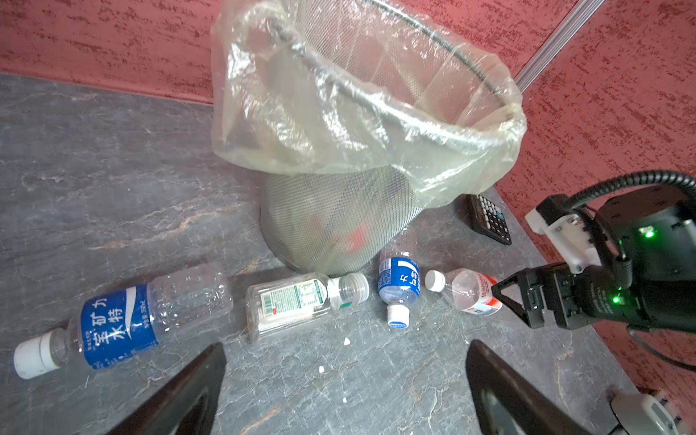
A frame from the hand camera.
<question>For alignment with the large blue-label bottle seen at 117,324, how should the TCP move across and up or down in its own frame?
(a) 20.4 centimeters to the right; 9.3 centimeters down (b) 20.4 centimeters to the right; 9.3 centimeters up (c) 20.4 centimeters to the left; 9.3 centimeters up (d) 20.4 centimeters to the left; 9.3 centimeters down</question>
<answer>d</answer>
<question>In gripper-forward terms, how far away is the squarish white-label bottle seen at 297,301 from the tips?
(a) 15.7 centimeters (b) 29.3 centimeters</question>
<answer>a</answer>
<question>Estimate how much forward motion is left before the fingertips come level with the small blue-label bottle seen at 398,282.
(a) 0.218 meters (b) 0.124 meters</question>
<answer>a</answer>
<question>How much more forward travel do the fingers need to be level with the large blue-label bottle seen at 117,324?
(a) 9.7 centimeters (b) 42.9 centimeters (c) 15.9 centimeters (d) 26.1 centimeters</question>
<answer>a</answer>
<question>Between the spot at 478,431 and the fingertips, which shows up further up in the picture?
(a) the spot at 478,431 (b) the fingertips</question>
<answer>b</answer>
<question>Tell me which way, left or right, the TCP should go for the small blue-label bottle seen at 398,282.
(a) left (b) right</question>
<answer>b</answer>
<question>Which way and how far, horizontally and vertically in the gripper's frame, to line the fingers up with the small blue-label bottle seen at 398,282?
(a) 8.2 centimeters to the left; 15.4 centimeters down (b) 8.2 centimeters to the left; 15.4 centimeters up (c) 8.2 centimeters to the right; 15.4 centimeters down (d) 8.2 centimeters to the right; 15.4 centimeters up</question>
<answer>c</answer>
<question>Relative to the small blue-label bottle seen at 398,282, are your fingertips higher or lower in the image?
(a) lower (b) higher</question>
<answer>a</answer>
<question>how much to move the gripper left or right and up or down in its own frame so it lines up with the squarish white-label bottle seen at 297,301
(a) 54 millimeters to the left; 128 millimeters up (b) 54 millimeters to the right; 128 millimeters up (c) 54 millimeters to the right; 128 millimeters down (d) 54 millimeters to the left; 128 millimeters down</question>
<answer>d</answer>
